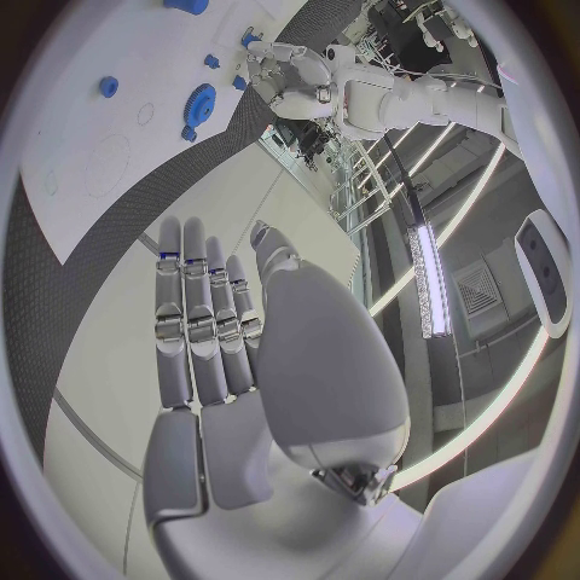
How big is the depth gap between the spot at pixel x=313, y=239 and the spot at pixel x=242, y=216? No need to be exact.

0.26 metres

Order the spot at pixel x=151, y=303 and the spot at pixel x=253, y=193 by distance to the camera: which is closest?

The spot at pixel x=151, y=303

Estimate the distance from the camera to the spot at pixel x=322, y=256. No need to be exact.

1.41 metres

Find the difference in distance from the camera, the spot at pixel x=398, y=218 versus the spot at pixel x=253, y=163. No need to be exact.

1.40 metres

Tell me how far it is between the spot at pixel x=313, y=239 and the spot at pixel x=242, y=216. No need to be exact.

0.61 metres

